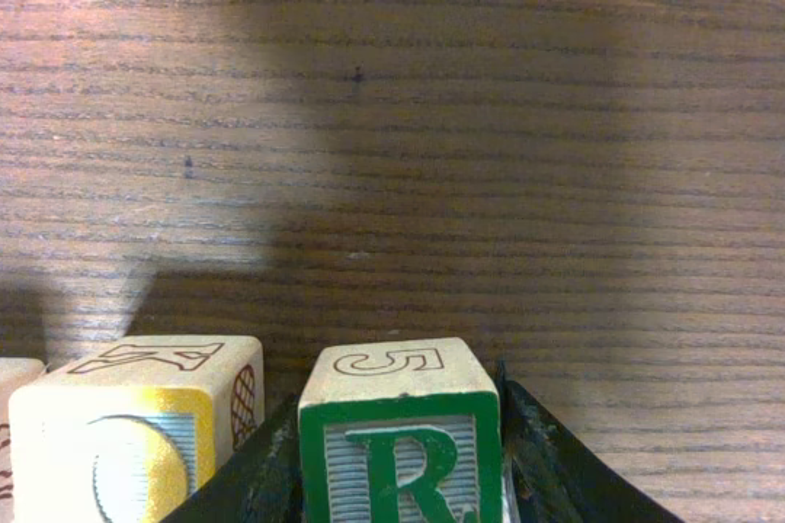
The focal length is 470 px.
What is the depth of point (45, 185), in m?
0.094
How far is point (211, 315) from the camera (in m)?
0.098
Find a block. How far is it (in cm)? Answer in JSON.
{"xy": [400, 433], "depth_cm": 7.0}
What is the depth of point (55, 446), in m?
0.069
